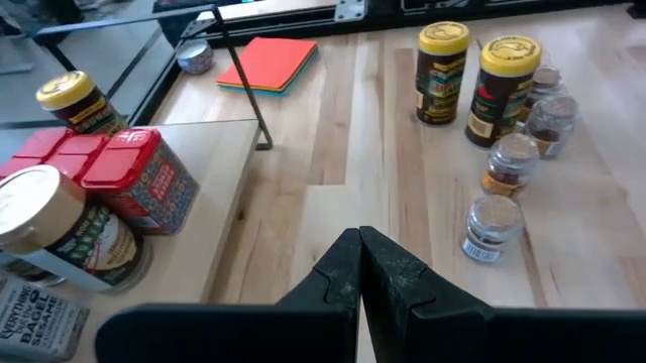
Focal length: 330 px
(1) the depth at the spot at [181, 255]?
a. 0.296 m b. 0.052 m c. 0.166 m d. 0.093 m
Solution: a. 0.296 m
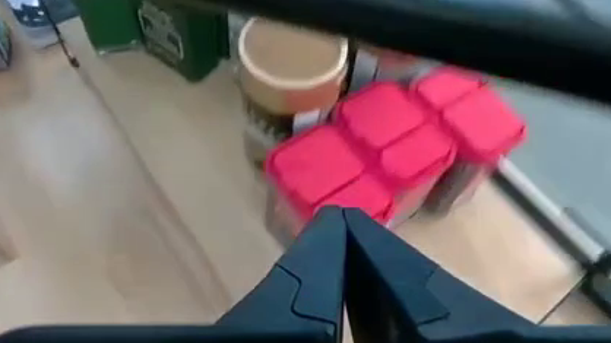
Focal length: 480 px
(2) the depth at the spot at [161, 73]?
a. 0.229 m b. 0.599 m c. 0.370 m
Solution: c. 0.370 m
